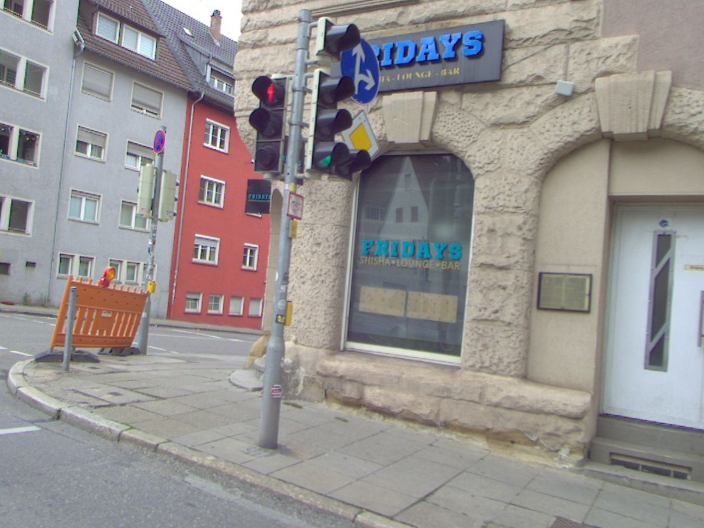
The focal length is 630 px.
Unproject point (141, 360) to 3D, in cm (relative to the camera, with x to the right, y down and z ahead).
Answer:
(-327, 143, 958)

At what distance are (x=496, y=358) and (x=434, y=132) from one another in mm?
2369

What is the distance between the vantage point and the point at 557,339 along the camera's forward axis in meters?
6.28

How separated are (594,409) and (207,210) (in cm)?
2905

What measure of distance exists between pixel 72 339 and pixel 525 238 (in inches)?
208

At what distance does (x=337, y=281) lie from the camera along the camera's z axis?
7274mm

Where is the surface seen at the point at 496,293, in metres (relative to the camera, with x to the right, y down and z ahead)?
(1.43, 0.28, 6.38)

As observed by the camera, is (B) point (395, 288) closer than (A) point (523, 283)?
No

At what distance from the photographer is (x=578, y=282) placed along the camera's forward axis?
20.4 feet

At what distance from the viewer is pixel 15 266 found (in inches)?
953

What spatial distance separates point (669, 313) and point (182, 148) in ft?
92.9

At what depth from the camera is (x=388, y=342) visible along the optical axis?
7225 millimetres

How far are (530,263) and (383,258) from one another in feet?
5.79

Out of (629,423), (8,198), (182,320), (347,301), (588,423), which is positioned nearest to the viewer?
(588,423)

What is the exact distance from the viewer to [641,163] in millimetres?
6138

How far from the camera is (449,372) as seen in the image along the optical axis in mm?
6620

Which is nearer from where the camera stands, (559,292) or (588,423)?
(588,423)

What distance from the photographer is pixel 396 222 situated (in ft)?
24.2

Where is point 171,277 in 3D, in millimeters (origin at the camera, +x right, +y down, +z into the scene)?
(-9056, 657, 31034)

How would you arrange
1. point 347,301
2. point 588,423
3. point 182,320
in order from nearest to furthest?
1. point 588,423
2. point 347,301
3. point 182,320

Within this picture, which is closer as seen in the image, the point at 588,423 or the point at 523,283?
the point at 588,423

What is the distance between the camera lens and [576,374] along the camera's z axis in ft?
20.1

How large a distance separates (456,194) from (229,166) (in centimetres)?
2860
